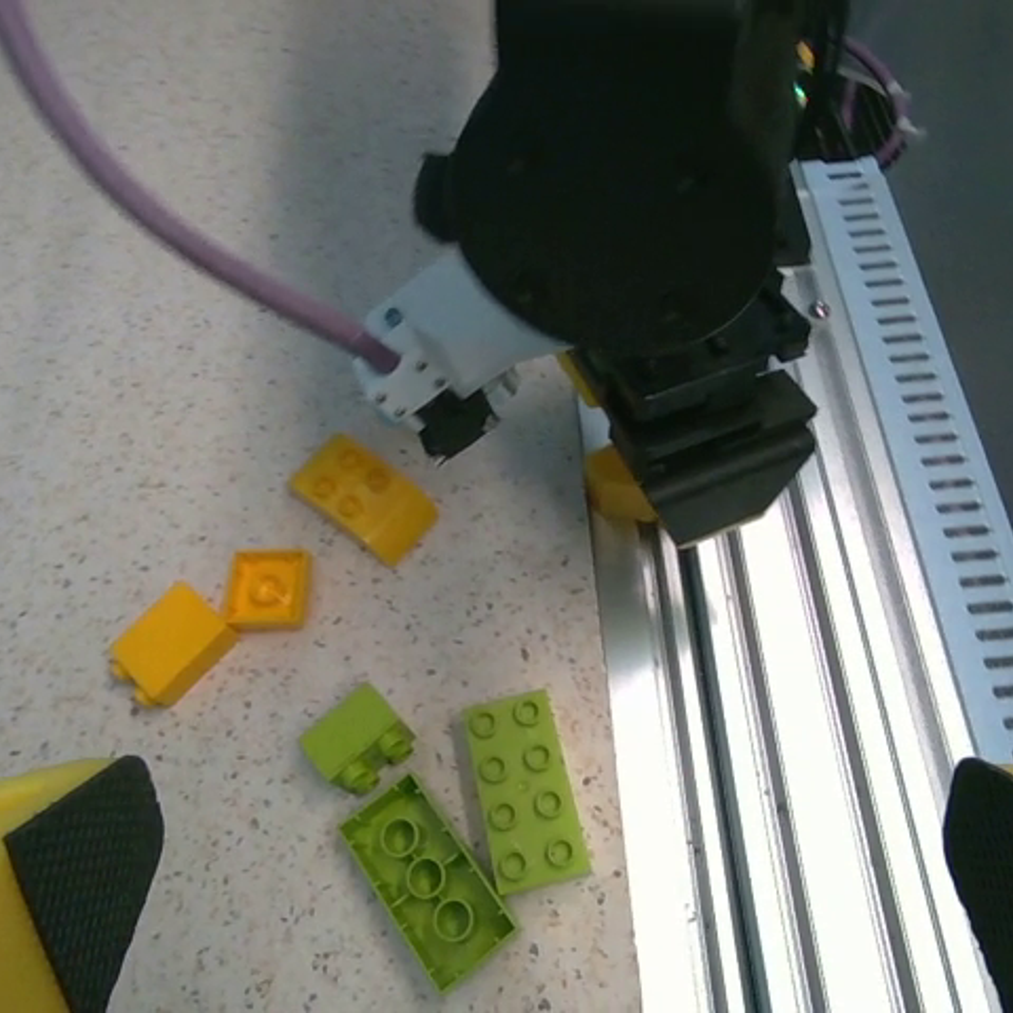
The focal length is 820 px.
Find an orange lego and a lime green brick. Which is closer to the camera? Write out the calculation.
Orange lego: at (345, 480), depth ≈ 34.6 cm
Lime green brick: at (359, 737), depth ≈ 28.3 cm
Compare the depths: 28.3 < 34.6
Closer to the camera: lime green brick
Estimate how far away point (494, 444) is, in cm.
37.0
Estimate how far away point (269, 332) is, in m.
0.410
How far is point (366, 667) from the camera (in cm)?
32.7
